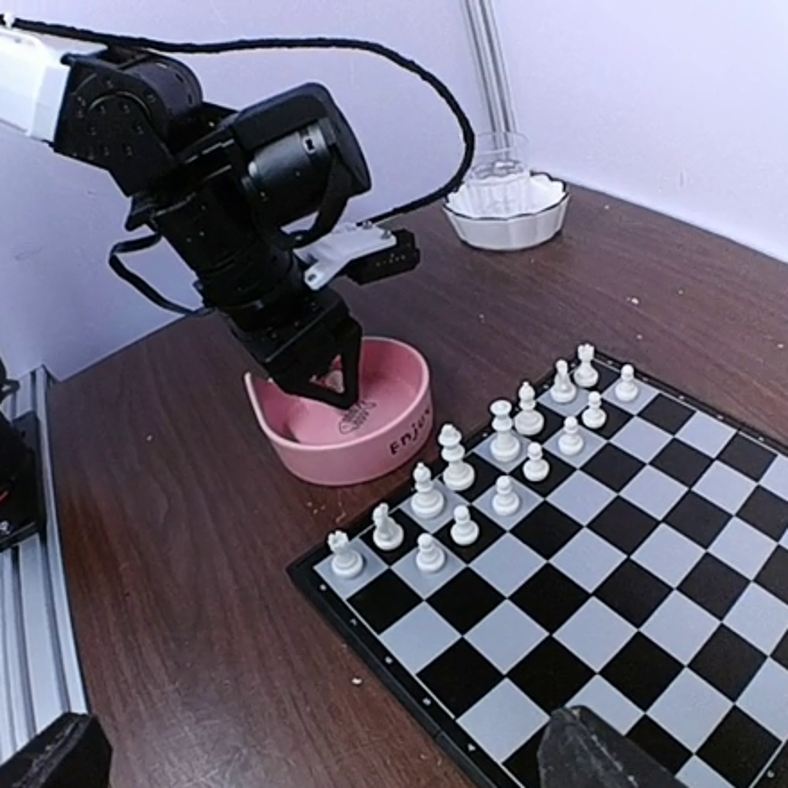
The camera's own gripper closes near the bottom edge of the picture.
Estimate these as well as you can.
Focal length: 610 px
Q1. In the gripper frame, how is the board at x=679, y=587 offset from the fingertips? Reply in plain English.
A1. In the tool frame, the offset from the fingertips to the board at x=679, y=587 is 0.186 m right, 0.097 m down and 0.151 m forward.

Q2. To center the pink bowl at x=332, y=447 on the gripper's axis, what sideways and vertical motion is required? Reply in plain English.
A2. To line the gripper up with the pink bowl at x=332, y=447 in its own frame, it should move 0.009 m right and 0.087 m down.

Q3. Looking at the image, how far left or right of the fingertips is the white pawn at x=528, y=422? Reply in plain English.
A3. The lateral shift required before the jaws line up with the white pawn at x=528, y=422 is 0.135 m right.

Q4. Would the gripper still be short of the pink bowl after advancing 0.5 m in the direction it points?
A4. no

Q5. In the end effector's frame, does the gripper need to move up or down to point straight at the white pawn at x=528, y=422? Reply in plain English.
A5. In gripper coordinates, the vertical direction toward the white pawn at x=528, y=422 is down.

